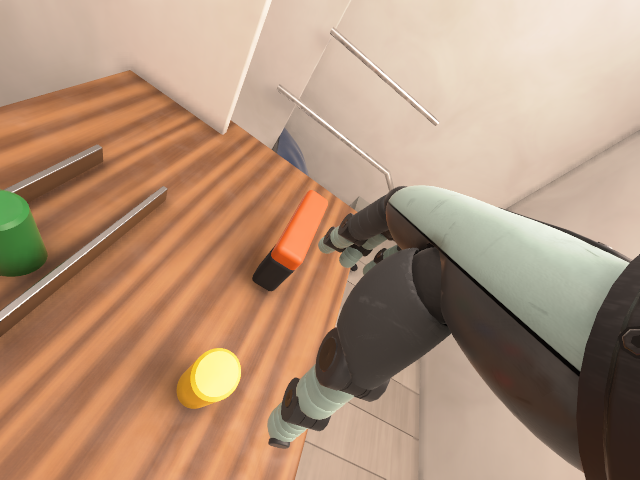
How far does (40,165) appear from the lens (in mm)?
420

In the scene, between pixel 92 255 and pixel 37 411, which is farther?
pixel 92 255

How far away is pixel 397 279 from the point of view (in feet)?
0.247

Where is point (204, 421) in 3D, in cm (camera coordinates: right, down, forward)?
(-15.8, 24.8, 36.3)

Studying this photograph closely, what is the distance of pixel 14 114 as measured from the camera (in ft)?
1.441

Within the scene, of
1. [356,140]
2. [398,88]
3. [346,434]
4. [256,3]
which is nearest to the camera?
[256,3]

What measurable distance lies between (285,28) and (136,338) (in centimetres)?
136.6

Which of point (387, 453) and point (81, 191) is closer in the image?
point (81, 191)

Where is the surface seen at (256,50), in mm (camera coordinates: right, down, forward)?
(-307, -916, 1283)

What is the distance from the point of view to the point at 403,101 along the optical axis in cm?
156.0

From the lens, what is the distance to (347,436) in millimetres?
1222

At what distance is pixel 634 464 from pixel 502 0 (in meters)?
1.773

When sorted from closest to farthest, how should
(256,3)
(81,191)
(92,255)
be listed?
(92,255)
(81,191)
(256,3)

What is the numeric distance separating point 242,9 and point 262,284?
50.5 centimetres

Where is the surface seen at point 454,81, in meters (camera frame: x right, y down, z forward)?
(0.724, -0.853, 1.430)

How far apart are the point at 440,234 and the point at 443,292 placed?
0.017 metres

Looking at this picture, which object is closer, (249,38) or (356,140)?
(249,38)

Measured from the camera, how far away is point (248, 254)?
21.05 inches

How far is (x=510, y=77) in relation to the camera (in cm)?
135.5

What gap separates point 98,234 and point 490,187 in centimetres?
202.1

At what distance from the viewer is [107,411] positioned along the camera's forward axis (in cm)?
32.0

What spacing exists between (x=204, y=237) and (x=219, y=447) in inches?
13.00

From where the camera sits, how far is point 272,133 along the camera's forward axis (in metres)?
1.552
